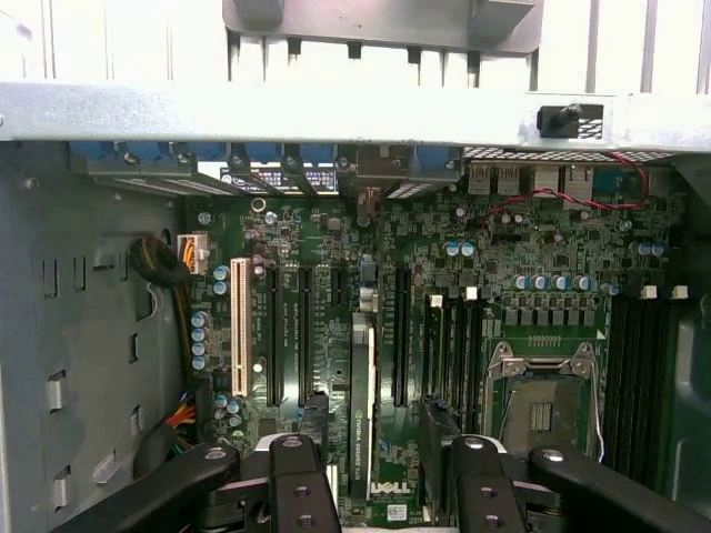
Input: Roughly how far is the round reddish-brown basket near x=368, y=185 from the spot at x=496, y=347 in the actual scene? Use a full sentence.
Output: I'd need a view that shows the round reddish-brown basket, and this one doesn't.
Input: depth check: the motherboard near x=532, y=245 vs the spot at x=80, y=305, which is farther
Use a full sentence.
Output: Between the motherboard near x=532, y=245 and the spot at x=80, y=305, the object deeper in the scene is the motherboard near x=532, y=245.
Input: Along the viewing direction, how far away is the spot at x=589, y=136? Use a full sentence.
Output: Along the camera's viewing axis, the spot at x=589, y=136 is 129 millimeters out.
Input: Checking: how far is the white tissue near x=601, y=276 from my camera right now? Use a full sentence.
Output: I don't see the white tissue anywhere in the frame.
